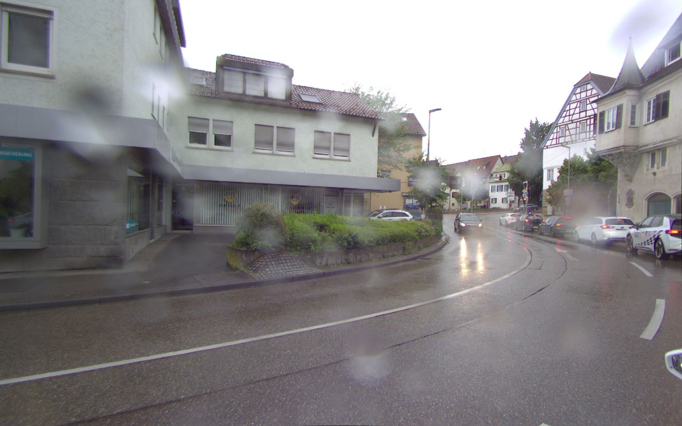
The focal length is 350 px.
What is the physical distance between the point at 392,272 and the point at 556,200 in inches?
1535

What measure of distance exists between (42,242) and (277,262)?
211 inches

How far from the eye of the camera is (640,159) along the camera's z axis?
22.3 m

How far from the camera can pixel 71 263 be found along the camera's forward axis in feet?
27.5

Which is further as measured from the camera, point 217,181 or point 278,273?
point 217,181

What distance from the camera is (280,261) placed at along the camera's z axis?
9.39 metres

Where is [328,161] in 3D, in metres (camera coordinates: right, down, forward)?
(-0.90, -2.96, 19.98)

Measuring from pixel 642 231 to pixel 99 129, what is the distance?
17.9 m

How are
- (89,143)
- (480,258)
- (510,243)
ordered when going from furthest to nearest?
(510,243)
(480,258)
(89,143)

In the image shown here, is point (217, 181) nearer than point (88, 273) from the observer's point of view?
No

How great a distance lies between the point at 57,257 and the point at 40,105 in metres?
3.33

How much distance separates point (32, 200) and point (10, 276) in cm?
165

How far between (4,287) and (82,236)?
1994mm

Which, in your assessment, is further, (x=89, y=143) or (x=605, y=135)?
(x=605, y=135)

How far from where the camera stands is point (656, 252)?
40.5 feet

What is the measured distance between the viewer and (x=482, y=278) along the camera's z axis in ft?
27.5

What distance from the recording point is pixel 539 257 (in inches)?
477

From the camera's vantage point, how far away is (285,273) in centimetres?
889

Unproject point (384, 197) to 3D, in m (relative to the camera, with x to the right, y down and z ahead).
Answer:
(3.99, -1.66, 34.16)

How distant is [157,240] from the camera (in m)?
13.0

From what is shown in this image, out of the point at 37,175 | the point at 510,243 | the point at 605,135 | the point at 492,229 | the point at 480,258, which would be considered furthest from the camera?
the point at 492,229

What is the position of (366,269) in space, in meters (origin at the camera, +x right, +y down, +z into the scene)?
(0.76, 1.75, 11.79)

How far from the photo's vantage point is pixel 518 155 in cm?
7548
